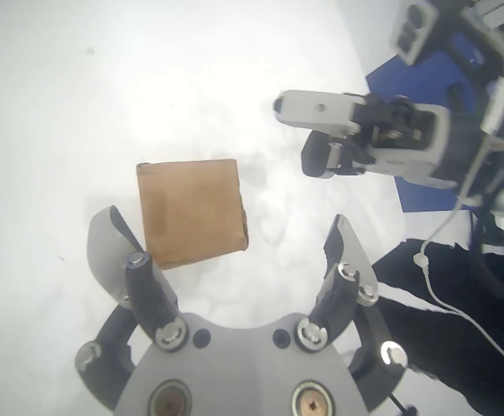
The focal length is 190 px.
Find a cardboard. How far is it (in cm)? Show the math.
Pixel: (193, 214)
Edges: (142, 217), (242, 204)
Span in the image = √((242 - 142)² + (217 - 204)²) = 101 px
Real span ≈ 7.9 cm
Distance = focal length · real span / span in the image = 190 · 7.9 / 101 = 14.9 cm
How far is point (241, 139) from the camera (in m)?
0.265
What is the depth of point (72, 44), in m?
0.193
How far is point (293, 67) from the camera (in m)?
0.310
